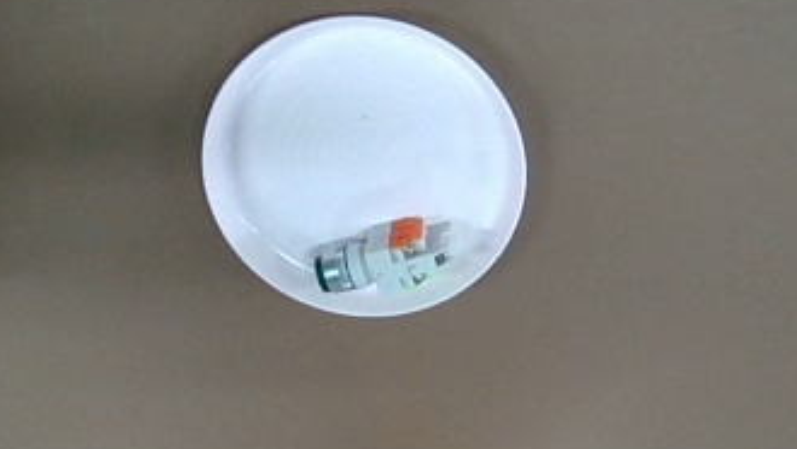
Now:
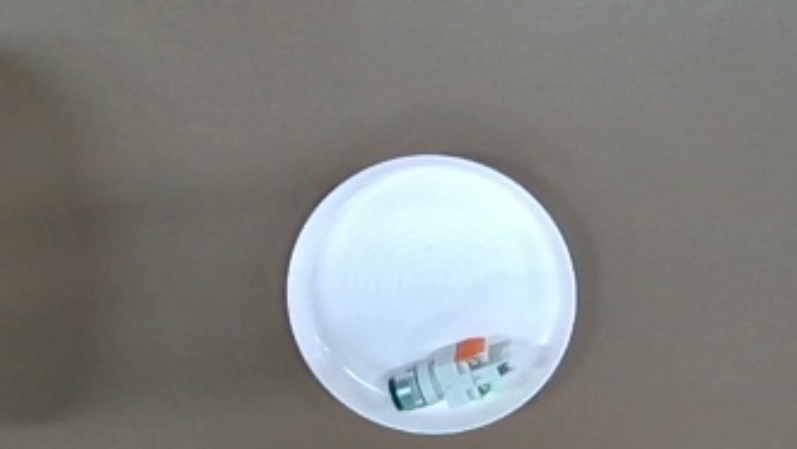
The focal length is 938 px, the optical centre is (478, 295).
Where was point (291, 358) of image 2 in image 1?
[207, 229]
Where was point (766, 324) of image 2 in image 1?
[726, 222]
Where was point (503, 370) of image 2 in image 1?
[441, 260]
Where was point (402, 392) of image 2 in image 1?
[329, 273]
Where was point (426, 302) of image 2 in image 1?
[359, 177]
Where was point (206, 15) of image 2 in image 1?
out of view
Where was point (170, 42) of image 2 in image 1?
out of view
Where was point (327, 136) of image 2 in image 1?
out of view
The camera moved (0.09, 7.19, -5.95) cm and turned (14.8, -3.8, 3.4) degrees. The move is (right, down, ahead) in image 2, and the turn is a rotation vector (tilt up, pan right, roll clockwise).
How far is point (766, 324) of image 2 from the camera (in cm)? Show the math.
In image 1: (726, 222)
Lens distortion: small
Without the rotation = (726, 222) rotated by (-14.8, 3.8, -3.4) degrees = (800, 450)
Shift in y = 450 - 324 = 126 px
Pixels from centre = 450 - 295 = 155 px
Depth = (focal length * move down - pixels from centre * move ahead) / shift = (938 * 7.19 - 155 * (-5.95)) / 126 = (6744.22 - (-922.25)) / 126 = 7666.47 / 126 = 60.8 cm
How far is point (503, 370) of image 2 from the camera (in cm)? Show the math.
In image 1: (441, 260)
Lens distortion: small
Without the rotation = (441, 260) rotated by (-14.8, 3.8, -3.4) degrees = (509, 506)
Shift in y = 506 - 370 = 136 px
Pixels from centre = 506 - 295 = 211 px
Depth = (focal length * move down - pixels from centre * move ahead) / shift = (938 * 7.19 - 211 * (-5.95)) / 136 = (6744.22 - (-1255.45)) / 136 = 7999.67 / 136 = 58.8 cm
